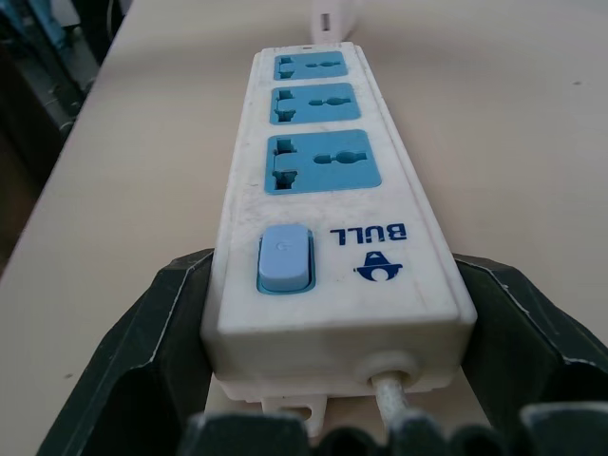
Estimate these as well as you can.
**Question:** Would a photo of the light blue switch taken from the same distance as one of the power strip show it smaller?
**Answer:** Yes

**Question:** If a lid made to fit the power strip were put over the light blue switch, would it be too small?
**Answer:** No

